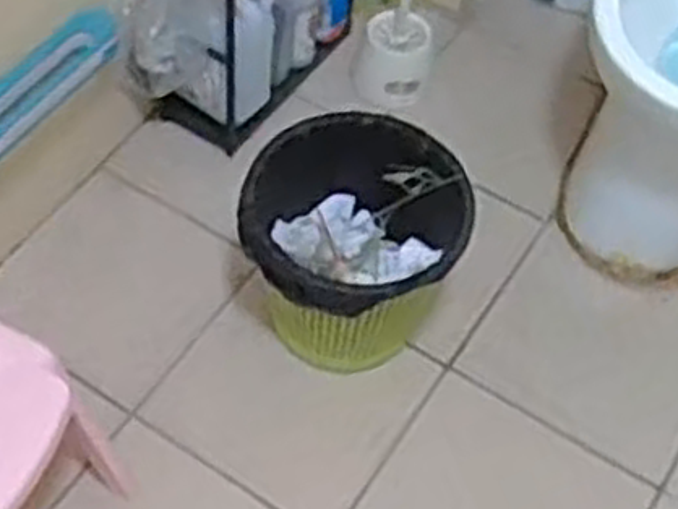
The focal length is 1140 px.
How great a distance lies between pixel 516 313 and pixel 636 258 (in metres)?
0.201

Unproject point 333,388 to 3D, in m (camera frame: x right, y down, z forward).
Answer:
(-0.009, 0.181, 1.557)

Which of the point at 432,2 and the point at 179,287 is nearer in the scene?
the point at 179,287

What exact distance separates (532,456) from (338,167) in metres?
0.473

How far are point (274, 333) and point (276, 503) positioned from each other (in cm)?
24.1

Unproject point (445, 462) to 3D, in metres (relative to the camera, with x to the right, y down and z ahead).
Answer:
(0.138, 0.275, 1.538)

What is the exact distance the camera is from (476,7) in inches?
73.08

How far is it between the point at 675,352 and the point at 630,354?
61 mm

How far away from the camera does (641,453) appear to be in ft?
5.128

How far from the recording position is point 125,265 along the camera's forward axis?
1564 mm

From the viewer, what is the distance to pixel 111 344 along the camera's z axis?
1507 mm

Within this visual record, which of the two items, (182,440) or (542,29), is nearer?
(182,440)

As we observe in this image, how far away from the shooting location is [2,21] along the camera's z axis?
140.2cm

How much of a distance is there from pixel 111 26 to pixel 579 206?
72.3 centimetres

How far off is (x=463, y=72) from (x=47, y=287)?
0.762 m

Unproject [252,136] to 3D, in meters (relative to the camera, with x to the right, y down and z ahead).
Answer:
(-0.136, -0.184, 1.774)

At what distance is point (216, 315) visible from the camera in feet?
5.088

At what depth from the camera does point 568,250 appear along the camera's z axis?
168.1 centimetres

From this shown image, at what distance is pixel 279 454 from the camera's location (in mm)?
1489

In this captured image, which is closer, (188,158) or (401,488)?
(401,488)

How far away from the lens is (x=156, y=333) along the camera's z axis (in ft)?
4.987
